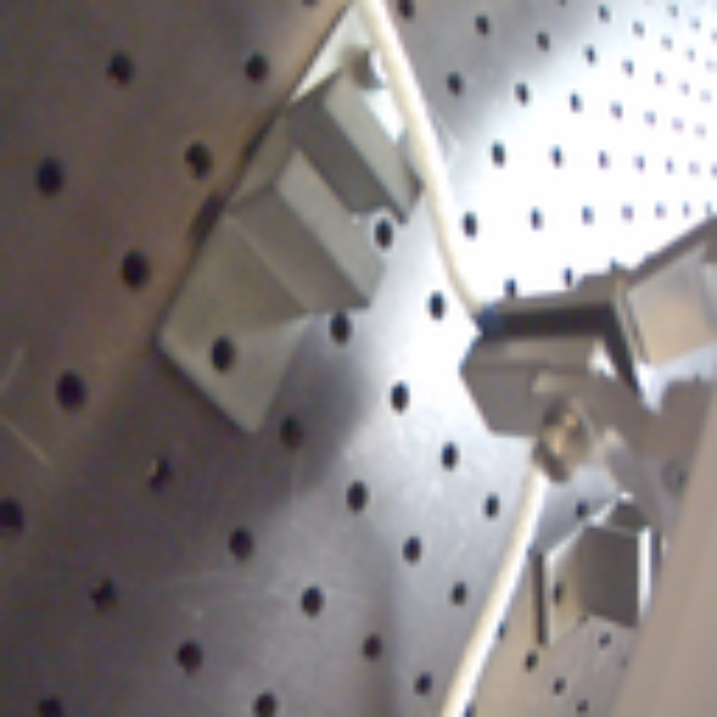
Q: The fixture located at (x=294, y=210) or the surface at (x=551, y=590): which one is farther away from the camera? Reply in plain English.
A: Of the fixture located at (x=294, y=210) and the surface at (x=551, y=590), the camera is farther from the surface at (x=551, y=590).
Q: If I'm looking through this camera, how far away is the surface at (x=389, y=417)? Reply in plain English.
A: The z-distance from the camera to the surface at (x=389, y=417) is 16 cm.
Q: Along the viewing direction, how far away is the surface at (x=159, y=42)? Reply in plain English.
A: The depth of the surface at (x=159, y=42) is 12 cm.
Q: depth from camera for the surface at (x=254, y=333)
Reply in plain English.
A: From the lens, the surface at (x=254, y=333) is about 14 cm away.
